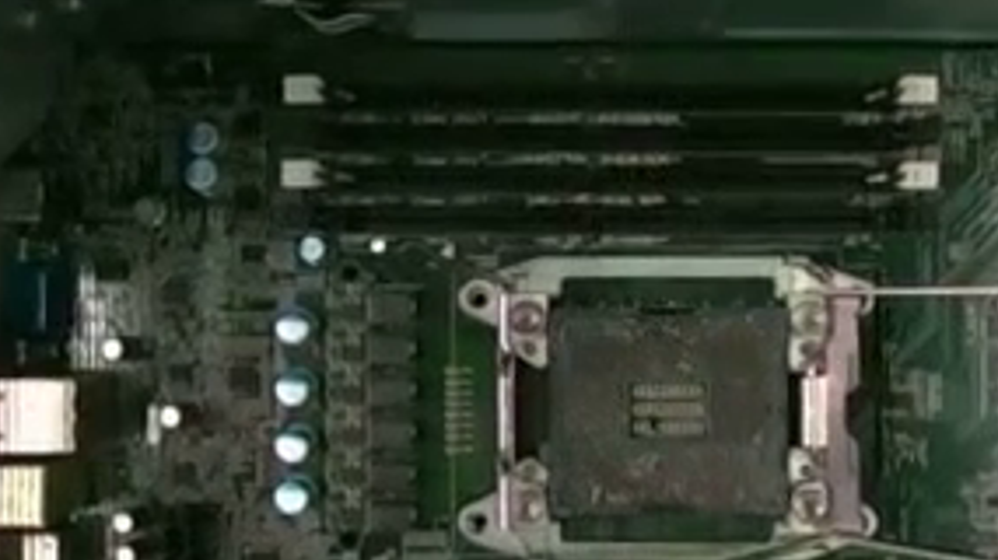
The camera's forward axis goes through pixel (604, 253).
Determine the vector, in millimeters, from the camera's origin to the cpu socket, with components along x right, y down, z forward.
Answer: (16, 33, 344)
